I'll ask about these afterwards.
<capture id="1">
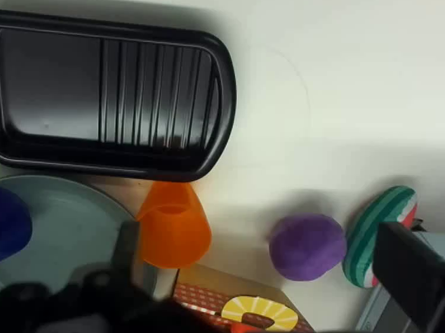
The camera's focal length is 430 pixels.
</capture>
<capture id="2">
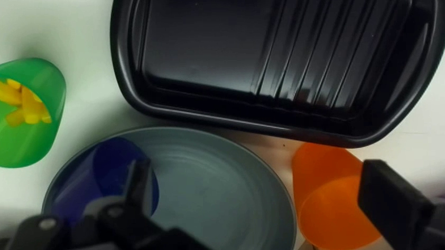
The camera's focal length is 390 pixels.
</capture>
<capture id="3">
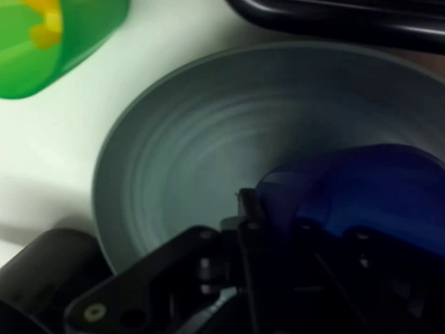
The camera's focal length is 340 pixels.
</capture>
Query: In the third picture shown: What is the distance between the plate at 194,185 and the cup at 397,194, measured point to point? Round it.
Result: About 12 cm apart.
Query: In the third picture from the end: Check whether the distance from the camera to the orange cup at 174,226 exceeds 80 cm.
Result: No.
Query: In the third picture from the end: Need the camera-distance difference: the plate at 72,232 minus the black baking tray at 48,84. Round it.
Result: 8 cm behind.
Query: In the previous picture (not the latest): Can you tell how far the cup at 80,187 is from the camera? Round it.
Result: It's 31 cm away.
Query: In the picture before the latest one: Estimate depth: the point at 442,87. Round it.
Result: 37 cm from the camera.
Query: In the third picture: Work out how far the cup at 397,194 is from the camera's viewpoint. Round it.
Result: The depth is 17 cm.
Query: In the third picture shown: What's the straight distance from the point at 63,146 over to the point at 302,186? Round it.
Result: Close to 20 cm.
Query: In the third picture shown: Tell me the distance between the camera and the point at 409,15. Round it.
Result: Somewhere near 14 cm.
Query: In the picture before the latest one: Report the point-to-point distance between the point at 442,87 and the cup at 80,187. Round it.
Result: My estimate is 32 cm.
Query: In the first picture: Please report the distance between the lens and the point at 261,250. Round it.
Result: I'd say 53 cm.
